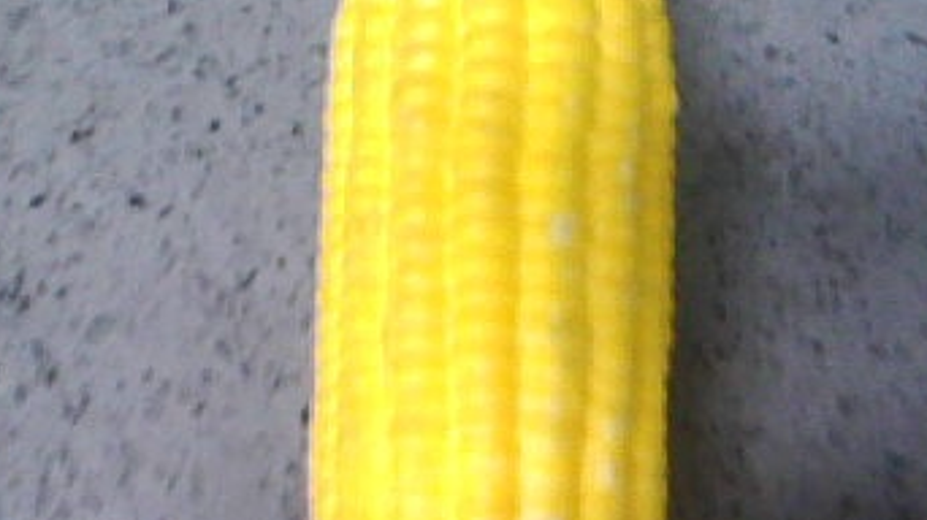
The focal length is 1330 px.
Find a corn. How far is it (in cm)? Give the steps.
Pixel: (494, 296)
Edges: (313, 482), (663, 492)
Apparent size = √((663 − 313)² + (492 − 482)²) = 350 px
Real size ≈ 4.6 cm
Depth = focal length × real size / apparent size = 1330 × 4.6 / 350 = 17.5 cm
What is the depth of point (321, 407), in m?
0.179
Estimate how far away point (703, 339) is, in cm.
21.2
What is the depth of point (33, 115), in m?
0.216
